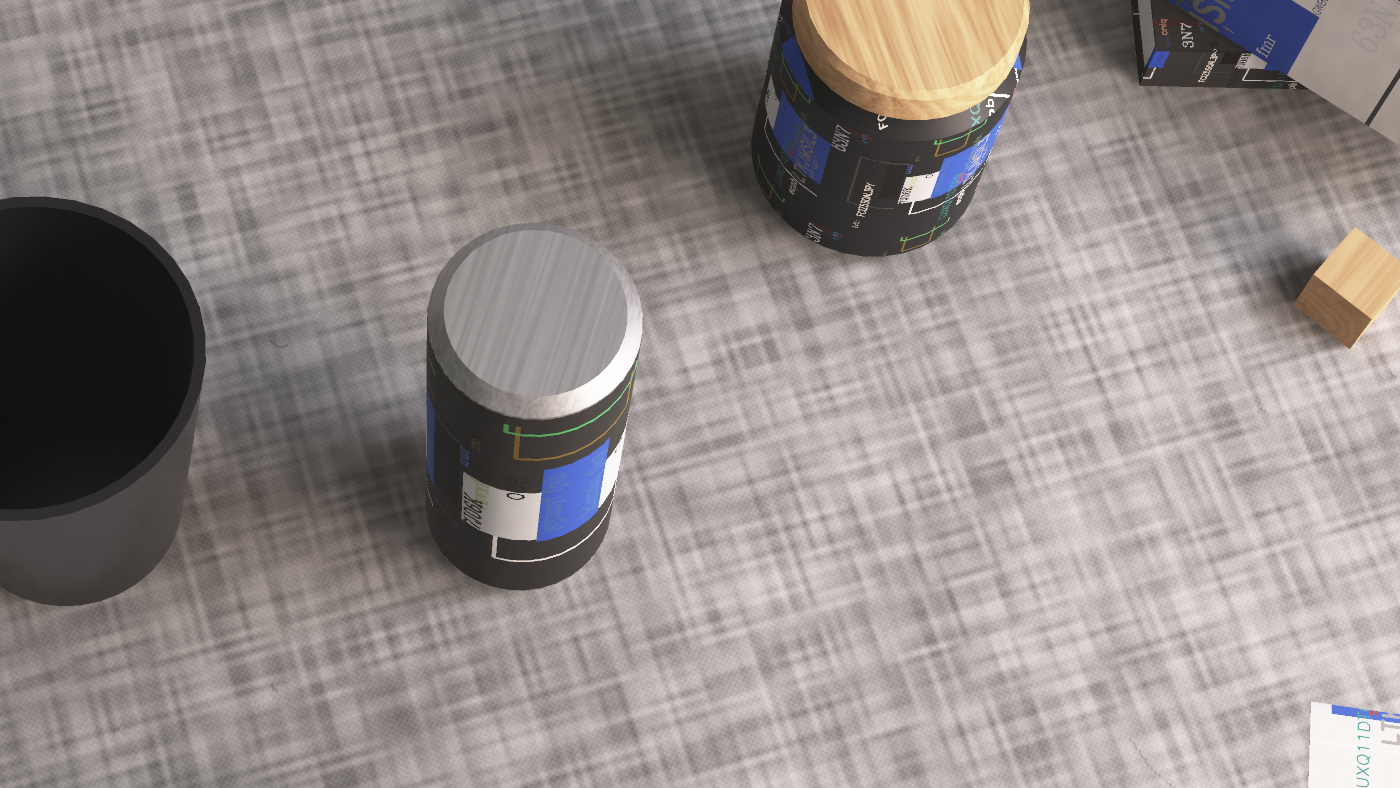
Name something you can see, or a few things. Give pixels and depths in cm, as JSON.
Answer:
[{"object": "can", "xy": [527, 402], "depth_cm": 68.0}]

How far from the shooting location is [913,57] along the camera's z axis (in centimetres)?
76.8

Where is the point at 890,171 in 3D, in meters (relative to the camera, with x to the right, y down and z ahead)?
(0.054, -0.063, 0.797)

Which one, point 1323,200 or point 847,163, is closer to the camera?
point 847,163

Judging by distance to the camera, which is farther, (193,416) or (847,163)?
(847,163)

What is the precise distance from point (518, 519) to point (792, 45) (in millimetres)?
156

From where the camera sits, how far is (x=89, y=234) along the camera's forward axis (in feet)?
2.395

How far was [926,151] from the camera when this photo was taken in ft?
2.583

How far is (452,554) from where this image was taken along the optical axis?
0.790 metres

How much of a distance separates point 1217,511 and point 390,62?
0.285 meters

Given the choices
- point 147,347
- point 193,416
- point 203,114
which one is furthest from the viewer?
point 203,114

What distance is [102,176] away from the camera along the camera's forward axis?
840 millimetres

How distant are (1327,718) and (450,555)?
255mm

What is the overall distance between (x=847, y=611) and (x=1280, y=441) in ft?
0.472

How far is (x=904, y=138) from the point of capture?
78.0cm

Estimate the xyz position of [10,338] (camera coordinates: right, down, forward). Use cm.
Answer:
(-18.8, -1.5, 77.0)

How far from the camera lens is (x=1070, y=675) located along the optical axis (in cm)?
80.6

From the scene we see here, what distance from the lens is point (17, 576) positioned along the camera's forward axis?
753mm
